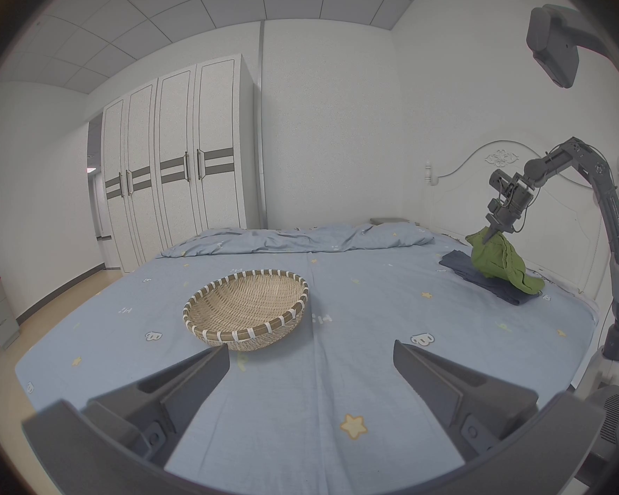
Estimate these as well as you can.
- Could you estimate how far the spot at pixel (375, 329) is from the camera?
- 35.9 cm
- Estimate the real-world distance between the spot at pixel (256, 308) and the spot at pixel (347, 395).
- 31.4 cm
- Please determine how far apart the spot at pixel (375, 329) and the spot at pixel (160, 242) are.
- 183.7 cm
